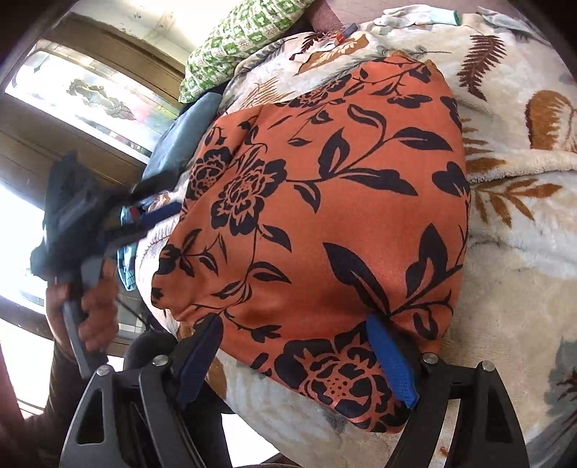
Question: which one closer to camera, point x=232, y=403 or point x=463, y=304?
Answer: Point x=463, y=304.

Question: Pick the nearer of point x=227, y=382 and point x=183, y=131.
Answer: Point x=227, y=382.

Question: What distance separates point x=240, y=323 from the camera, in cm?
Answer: 14.0 centimetres.

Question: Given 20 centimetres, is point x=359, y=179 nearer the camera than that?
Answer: Yes.

